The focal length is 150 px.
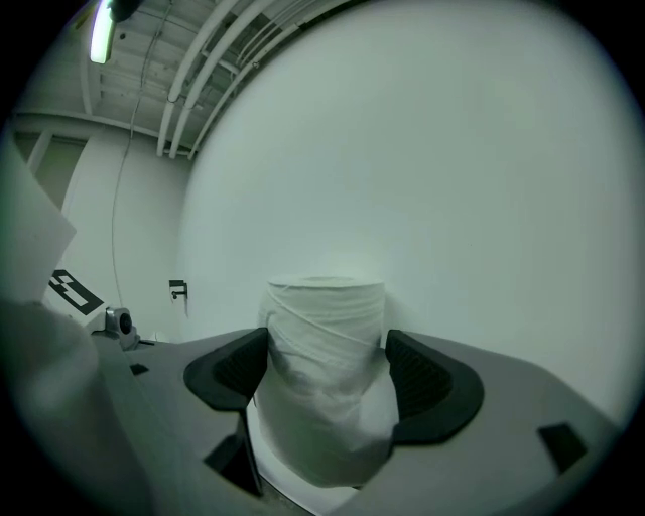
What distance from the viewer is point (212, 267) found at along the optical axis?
40.2 cm

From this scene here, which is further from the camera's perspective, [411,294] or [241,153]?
[241,153]

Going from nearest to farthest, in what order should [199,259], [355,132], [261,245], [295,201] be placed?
[355,132] < [295,201] < [261,245] < [199,259]

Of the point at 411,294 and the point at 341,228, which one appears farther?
the point at 341,228

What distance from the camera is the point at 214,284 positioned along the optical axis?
38.6cm

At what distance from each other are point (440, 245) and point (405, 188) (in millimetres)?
59

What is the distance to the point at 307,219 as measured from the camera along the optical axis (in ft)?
0.615

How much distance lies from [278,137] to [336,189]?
207 mm

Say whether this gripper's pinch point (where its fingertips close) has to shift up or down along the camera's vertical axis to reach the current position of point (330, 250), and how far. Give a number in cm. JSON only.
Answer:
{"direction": "up", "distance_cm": 5.9}

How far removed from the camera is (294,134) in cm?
22.2

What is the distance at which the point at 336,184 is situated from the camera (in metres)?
0.166

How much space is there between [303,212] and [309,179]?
45 millimetres

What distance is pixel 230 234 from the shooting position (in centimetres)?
33.0

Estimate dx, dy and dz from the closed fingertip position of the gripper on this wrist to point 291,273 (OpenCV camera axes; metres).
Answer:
(-0.035, -0.030, 0.091)

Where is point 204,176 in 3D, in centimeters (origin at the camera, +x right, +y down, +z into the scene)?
(-67.7, -44.9, 67.4)

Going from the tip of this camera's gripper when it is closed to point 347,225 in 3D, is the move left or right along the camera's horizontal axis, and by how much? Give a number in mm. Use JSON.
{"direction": "right", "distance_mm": 32}

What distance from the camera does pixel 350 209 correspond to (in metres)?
0.155

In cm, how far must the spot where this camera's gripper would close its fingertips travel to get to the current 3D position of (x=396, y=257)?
9.0

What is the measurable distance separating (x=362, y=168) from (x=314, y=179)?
0.065 metres

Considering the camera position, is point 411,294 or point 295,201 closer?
point 411,294

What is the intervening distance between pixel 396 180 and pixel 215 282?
482 millimetres

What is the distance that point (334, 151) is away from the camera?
171 mm

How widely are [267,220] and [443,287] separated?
0.814 feet

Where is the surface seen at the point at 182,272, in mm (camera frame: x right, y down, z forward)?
(-1008, 119, 859)

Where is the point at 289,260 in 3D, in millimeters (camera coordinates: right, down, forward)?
(-45, 6, 201)

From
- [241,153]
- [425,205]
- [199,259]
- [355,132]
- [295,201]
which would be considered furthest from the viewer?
[199,259]

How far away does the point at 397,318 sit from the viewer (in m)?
0.122
